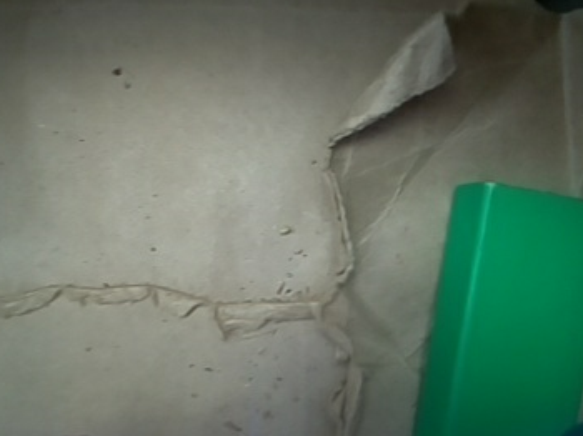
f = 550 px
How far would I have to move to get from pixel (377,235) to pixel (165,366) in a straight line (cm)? Roughly 5.3 cm.
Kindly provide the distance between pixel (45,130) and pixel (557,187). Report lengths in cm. Roughly 11.2 cm.
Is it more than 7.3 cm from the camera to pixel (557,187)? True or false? True.
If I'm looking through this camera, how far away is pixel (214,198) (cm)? Roughly 12.0 cm.
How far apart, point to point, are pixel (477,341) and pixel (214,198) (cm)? Roughly 6.2 cm.
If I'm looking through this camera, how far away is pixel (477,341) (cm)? Roughly 10.1 cm.
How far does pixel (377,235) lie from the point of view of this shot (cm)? Roughly 12.0 cm.
